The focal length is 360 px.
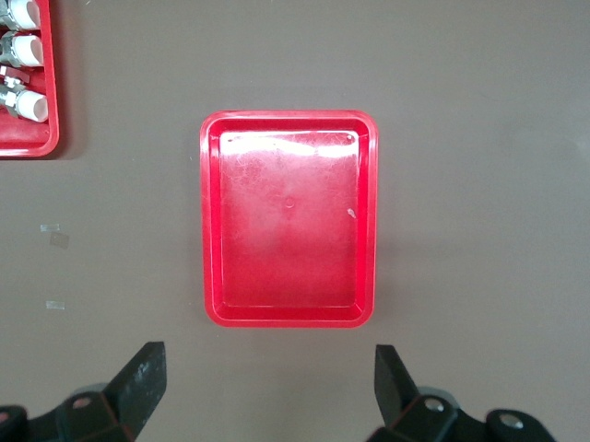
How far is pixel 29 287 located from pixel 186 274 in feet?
0.884

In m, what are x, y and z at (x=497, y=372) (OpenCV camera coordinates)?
(0.337, 0.253, 0.595)

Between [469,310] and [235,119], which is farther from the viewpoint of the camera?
[469,310]

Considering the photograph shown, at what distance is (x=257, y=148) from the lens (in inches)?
22.07

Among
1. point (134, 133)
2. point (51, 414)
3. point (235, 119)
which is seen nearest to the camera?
point (51, 414)

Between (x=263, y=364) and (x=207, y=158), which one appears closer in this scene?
(x=207, y=158)

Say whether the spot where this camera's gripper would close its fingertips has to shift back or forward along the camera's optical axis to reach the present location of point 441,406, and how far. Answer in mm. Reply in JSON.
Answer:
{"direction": "back", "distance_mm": 61}

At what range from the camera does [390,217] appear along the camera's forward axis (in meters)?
0.570

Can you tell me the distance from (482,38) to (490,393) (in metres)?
0.577

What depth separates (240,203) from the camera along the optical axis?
57.1cm

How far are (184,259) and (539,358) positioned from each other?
2.013 feet

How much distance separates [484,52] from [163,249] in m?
0.591

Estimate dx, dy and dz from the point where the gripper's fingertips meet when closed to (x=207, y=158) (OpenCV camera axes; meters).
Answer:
(-0.123, -0.155, 0.369)

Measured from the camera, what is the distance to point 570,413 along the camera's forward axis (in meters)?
0.601

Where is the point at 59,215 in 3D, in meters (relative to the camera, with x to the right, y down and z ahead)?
(-0.390, -0.011, 0.579)

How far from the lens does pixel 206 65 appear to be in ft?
1.805

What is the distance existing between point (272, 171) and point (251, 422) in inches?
16.97

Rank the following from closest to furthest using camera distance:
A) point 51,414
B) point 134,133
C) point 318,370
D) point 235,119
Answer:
point 51,414 < point 235,119 < point 134,133 < point 318,370

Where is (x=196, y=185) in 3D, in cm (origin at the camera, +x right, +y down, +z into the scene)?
(-16.1, -5.9, 57.1)

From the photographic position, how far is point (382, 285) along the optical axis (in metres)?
0.583

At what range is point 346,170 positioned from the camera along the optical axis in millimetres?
562

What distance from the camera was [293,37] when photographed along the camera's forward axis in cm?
54.3

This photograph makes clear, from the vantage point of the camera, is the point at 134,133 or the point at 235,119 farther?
the point at 134,133

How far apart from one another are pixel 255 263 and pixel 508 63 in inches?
19.76

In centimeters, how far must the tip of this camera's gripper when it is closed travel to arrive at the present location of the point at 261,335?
45.4

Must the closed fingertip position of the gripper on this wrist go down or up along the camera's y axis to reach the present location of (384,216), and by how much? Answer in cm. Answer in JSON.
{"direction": "up", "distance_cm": 6.9}

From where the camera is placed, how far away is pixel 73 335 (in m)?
0.601
